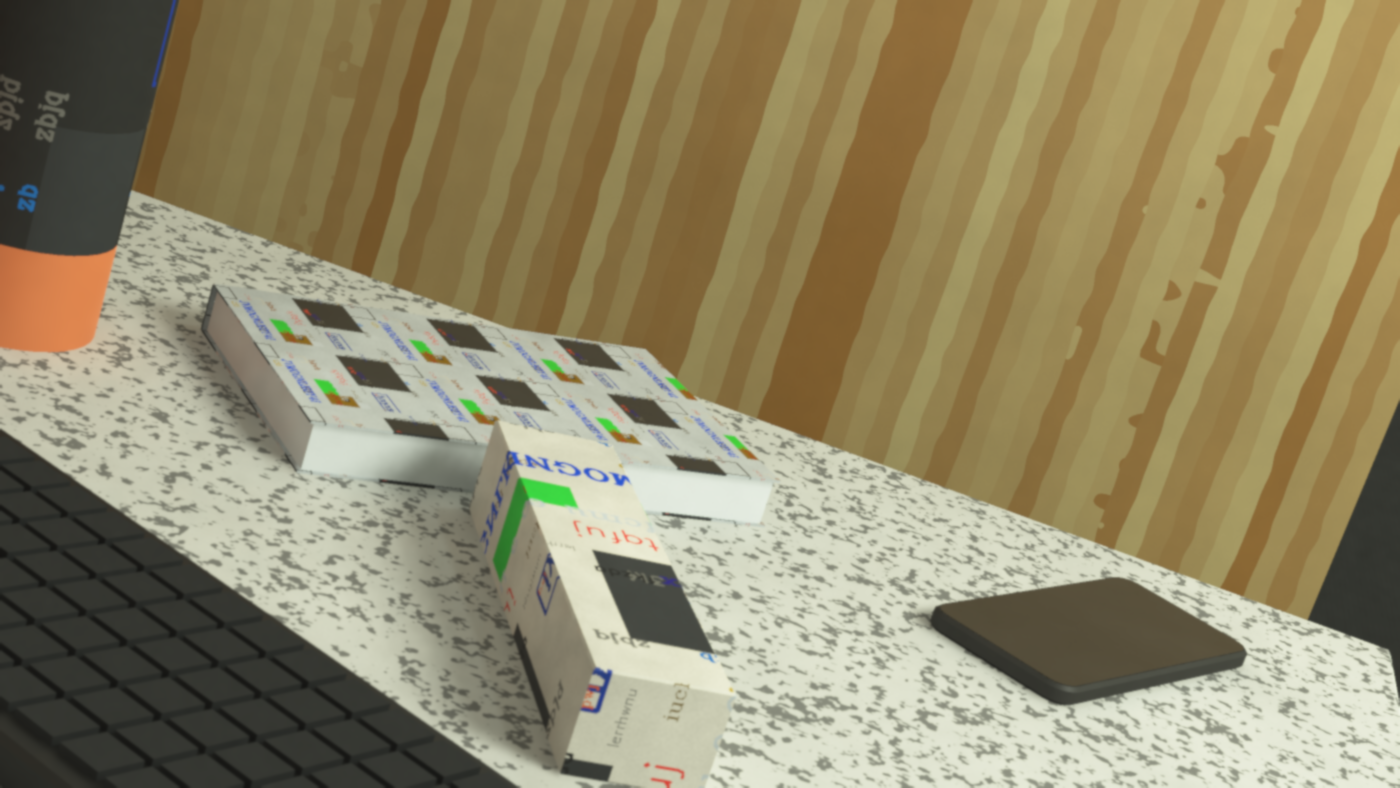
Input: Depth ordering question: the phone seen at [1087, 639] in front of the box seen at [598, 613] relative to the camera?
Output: No.
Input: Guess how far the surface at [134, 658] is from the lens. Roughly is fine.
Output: 738 mm.
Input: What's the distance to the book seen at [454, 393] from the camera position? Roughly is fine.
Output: 1025 mm.
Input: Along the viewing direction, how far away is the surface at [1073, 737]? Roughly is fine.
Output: 946 mm.
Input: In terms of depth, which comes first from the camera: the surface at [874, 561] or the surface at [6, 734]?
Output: The surface at [6, 734].
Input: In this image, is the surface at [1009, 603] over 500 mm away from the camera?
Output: Yes.
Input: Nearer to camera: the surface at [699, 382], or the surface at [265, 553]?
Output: The surface at [265, 553].
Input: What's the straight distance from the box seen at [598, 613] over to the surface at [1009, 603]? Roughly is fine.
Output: 267 mm.
